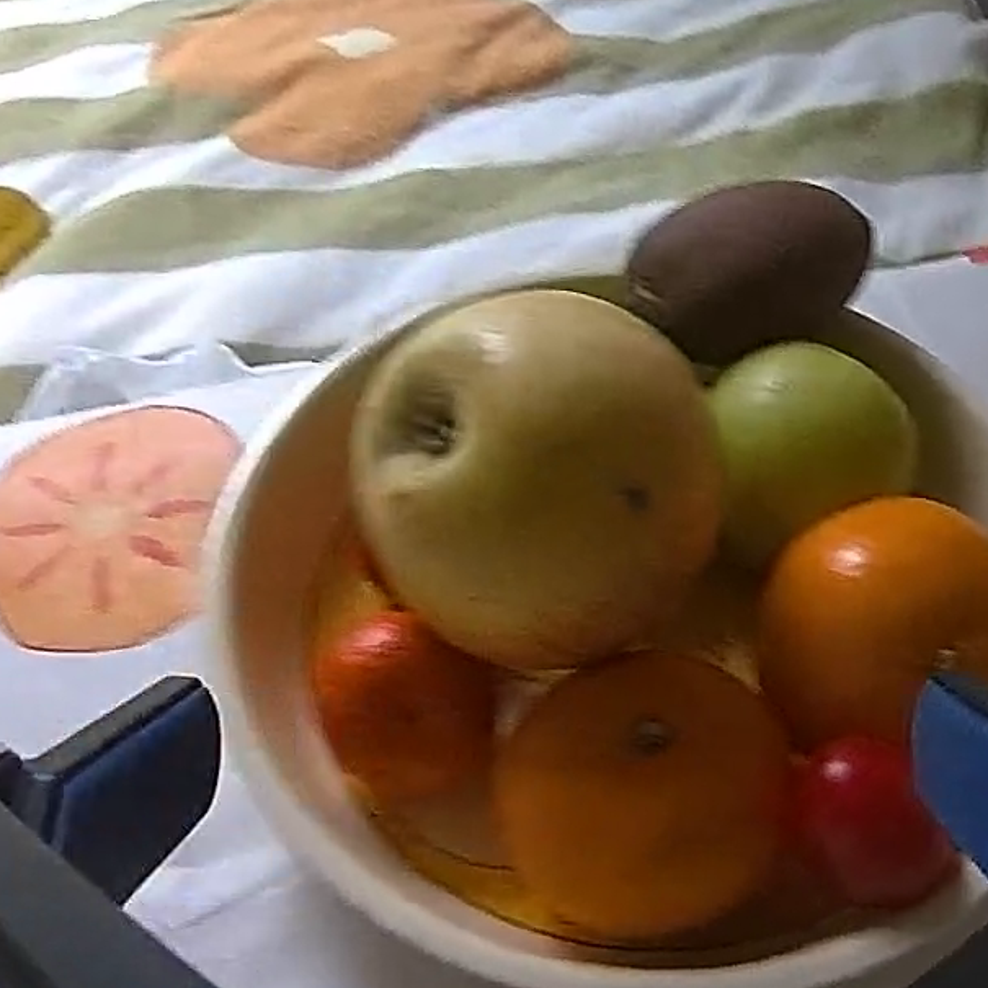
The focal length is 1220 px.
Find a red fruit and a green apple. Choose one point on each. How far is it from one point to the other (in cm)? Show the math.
Red fruit: pixel (863, 820), depth ≈ 21.2 cm
Green apple: pixel (536, 472), depth ≈ 21.2 cm
Gap in the image plane ≈ 8.8 cm
Depth gap = 21.2 − 21.2 = 0.0 cm
Straight-line distance = √(gap in the image plane² + depth gap²) = √(8.8² + 0.0²) = 8.8 cm
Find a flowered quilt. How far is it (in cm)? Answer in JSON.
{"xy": [273, 82], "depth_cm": 79.3}
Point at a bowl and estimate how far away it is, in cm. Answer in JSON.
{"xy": [281, 510], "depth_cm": 28.8}
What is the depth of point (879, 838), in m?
0.212
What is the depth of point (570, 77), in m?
0.814
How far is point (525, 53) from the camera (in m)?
0.830
